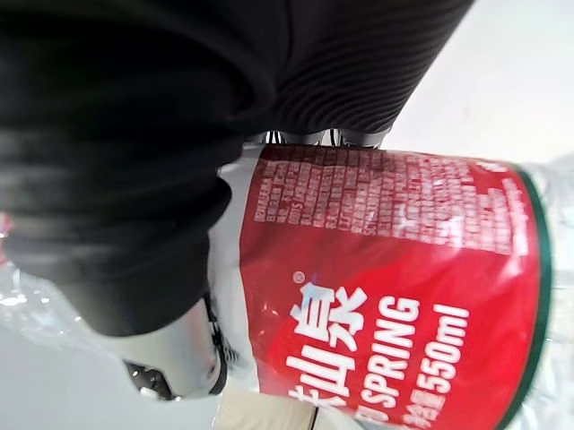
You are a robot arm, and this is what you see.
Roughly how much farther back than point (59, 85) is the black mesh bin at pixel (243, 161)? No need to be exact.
no black mesh bin in view
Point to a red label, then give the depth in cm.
(386, 270), 7 centimeters
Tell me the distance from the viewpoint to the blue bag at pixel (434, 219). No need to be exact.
blue bag not found
